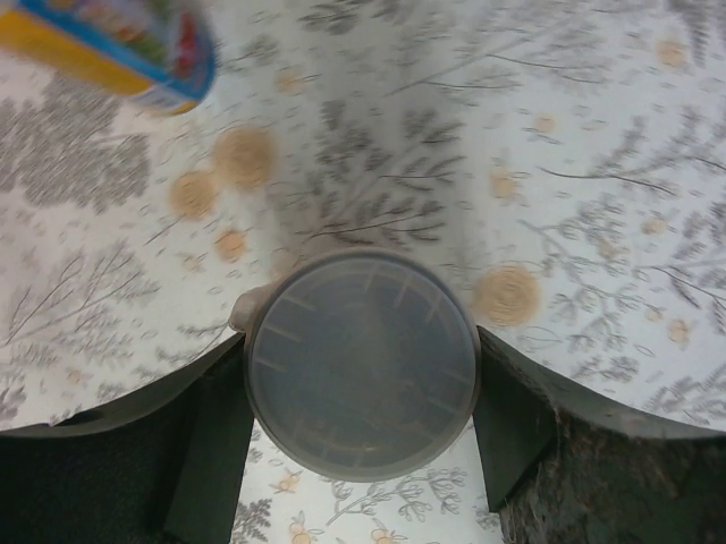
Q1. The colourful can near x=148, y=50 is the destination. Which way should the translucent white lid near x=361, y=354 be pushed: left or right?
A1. left

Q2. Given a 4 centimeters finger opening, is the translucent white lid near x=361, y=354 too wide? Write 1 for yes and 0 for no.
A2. 1

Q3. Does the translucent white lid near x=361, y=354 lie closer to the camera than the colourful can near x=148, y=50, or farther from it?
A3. closer

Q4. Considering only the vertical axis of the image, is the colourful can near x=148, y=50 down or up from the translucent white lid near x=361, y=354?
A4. up

